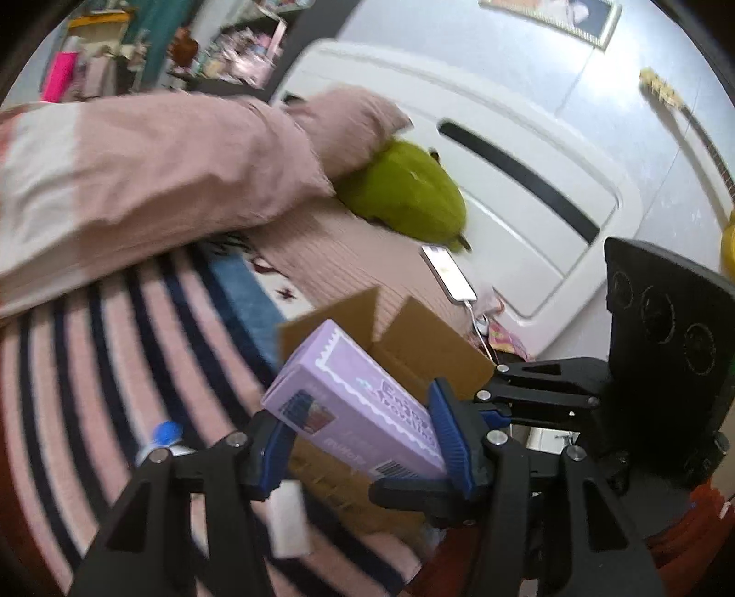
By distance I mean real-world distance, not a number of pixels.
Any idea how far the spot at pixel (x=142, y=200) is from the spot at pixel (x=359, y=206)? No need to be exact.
47 cm.
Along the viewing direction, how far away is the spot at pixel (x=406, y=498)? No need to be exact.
8 cm.
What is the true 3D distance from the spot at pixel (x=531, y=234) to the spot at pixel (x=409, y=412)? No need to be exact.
69 cm.
